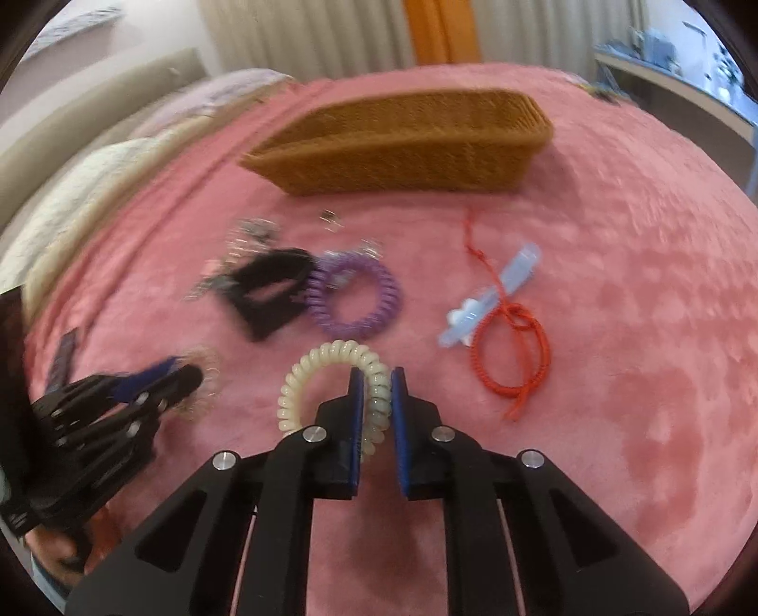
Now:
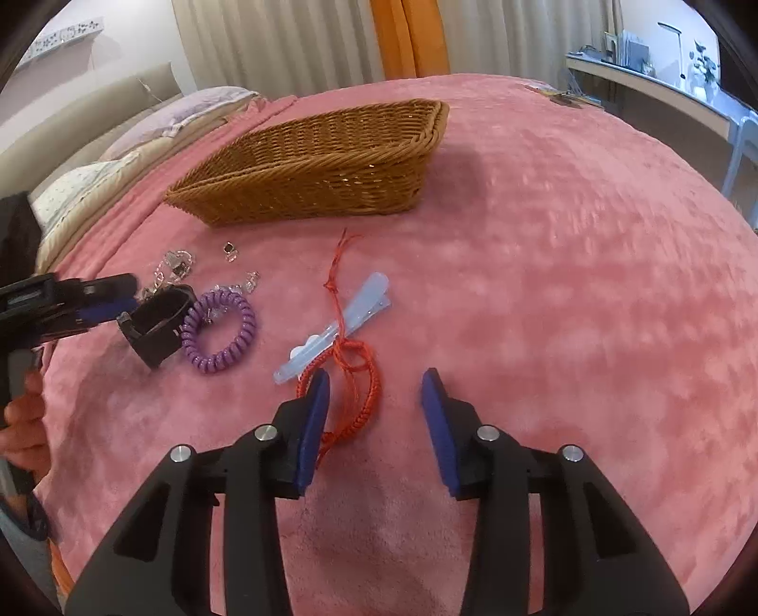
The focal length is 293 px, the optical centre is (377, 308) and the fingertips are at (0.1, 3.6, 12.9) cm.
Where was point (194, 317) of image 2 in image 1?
[323, 282]
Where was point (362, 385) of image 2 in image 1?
[531, 343]
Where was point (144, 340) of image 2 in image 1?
[258, 307]
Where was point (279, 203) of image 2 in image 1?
[384, 173]
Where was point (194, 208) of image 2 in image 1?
[275, 175]
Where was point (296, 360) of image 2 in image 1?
[459, 323]
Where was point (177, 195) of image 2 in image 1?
[262, 158]
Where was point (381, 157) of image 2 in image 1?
[508, 138]
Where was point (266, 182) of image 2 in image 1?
[376, 150]
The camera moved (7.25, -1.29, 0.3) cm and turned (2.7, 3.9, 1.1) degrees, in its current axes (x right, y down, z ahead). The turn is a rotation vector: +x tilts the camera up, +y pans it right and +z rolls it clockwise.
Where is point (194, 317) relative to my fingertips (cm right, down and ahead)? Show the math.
Match in image 1: (323, 282)
Lens distortion: too large to triangulate
Depth by eye ≈ 16.0 cm
Right of the camera ≈ -11.6 cm
Down from the camera ≈ 0.6 cm
Offset = (right, down, depth) - fingertips = (-11.6, 0.6, 16.0) - (0.1, 3.6, 12.9) = (-11.7, -3.0, 3.1) cm
Between the fingers? no
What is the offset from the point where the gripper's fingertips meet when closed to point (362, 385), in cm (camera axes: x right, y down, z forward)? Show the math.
Match in image 1: (531, 343)
Lens distortion: too large to triangulate
Depth by eye ≈ 12.7 cm
Right of the camera ≈ -0.7 cm
Down from the camera ≈ 3.5 cm
Offset = (right, down, depth) - fingertips = (-0.7, 3.5, 12.7) - (0.1, 3.6, 12.9) = (-0.8, -0.1, -0.2) cm
Between the fingers? yes
